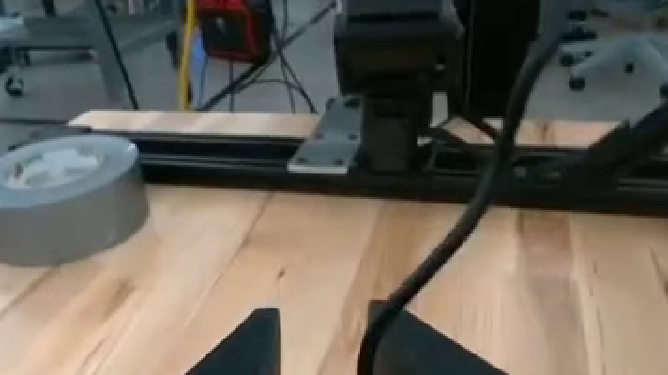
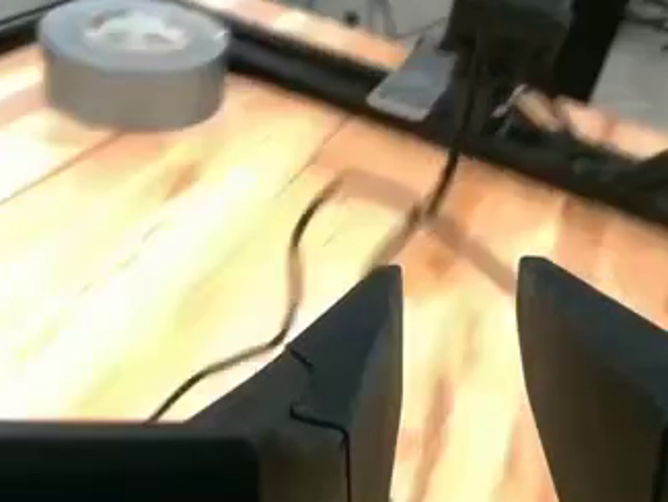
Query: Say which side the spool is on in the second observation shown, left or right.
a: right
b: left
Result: b
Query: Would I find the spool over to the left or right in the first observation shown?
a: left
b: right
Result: a
